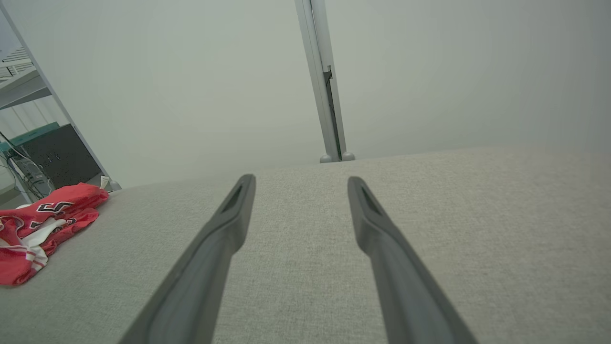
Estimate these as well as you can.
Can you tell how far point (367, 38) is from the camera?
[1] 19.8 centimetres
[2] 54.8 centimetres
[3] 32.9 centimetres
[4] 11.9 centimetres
[2]
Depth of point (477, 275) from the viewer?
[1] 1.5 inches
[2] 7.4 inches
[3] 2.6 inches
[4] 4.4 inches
[2]
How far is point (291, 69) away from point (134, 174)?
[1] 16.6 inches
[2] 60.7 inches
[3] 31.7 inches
[3]
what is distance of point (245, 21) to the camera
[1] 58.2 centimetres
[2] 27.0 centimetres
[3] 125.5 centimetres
[1]
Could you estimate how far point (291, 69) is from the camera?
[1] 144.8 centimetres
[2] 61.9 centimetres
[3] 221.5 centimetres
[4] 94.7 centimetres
[2]
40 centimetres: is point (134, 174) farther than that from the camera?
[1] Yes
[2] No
[1]
